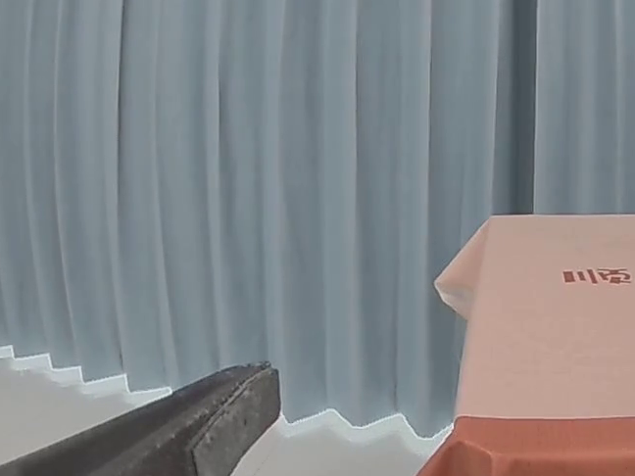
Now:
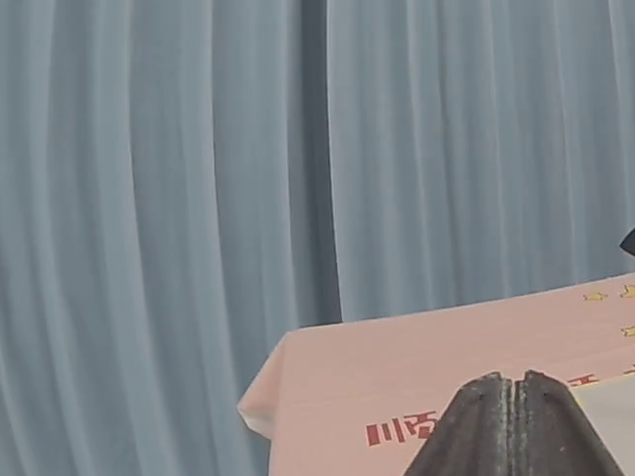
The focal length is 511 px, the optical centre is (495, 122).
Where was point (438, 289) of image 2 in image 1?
[628, 209]
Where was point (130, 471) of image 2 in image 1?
[316, 356]
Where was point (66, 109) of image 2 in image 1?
[298, 30]
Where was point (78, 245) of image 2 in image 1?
[301, 148]
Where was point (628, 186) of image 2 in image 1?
out of view
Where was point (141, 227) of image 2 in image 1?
[359, 136]
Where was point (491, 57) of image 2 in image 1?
out of view
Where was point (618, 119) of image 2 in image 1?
out of view
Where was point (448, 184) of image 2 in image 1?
out of view
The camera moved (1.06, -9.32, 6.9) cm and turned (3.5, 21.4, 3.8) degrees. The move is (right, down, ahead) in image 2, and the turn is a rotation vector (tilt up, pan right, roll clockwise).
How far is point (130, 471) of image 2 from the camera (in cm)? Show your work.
Same point in image 1: (316, 356)
Lens distortion: too large to triangulate
Depth by eye ≈ 96.1 cm
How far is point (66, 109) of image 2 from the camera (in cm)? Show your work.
Same point in image 1: (298, 30)
Lens distortion: too large to triangulate
Depth by eye ≈ 97.4 cm
